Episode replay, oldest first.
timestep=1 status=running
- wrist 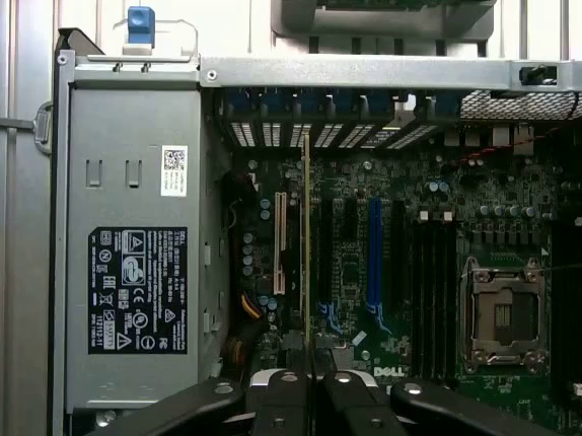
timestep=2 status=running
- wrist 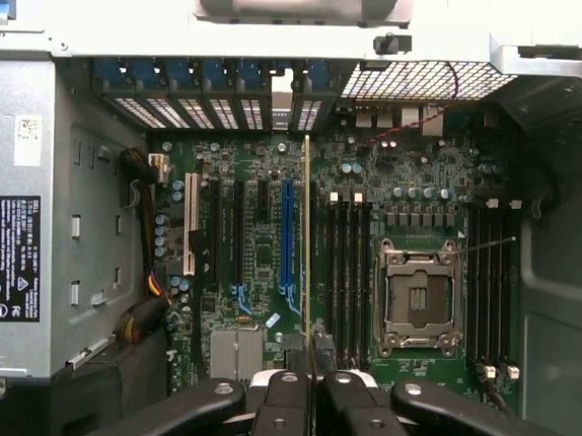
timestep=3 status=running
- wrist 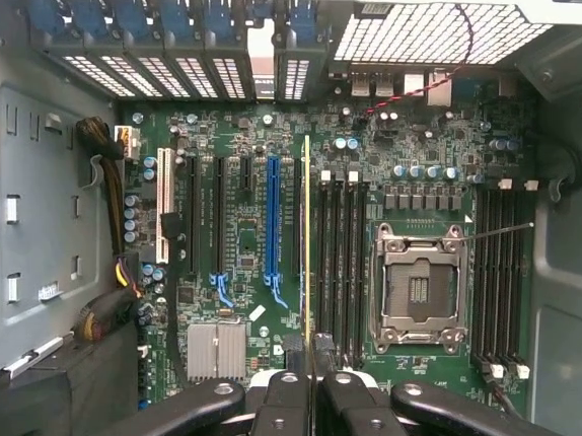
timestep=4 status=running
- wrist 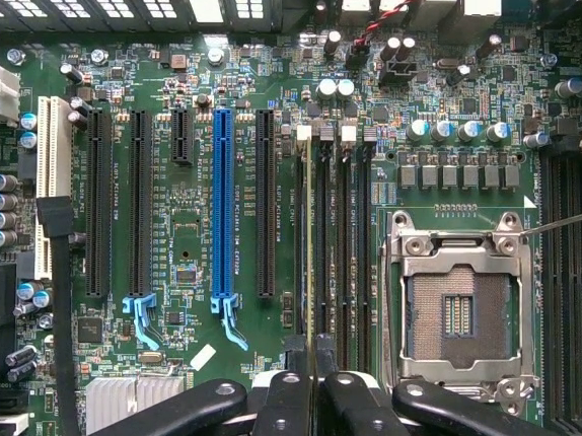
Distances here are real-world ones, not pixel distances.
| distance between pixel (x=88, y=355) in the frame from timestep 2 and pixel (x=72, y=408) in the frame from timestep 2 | 3 cm |
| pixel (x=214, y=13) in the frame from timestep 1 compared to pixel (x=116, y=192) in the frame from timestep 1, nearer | pixel (x=116, y=192) in the frame from timestep 1 |
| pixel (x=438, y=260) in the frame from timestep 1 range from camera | 35 cm |
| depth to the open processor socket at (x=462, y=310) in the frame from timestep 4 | 20 cm |
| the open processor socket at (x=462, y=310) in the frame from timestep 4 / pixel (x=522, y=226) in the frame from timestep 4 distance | 5 cm |
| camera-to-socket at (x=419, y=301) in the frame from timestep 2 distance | 35 cm |
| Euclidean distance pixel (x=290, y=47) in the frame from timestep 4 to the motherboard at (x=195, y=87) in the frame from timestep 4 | 5 cm |
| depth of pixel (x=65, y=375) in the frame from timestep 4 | 19 cm |
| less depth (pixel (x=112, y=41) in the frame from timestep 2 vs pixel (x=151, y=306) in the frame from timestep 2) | pixel (x=112, y=41) in the frame from timestep 2 |
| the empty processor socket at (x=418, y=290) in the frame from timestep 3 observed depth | 31 cm |
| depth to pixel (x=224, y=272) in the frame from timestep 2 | 35 cm |
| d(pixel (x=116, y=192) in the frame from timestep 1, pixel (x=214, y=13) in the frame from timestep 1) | 24 cm |
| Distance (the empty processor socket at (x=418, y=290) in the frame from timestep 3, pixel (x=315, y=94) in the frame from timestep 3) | 17 cm |
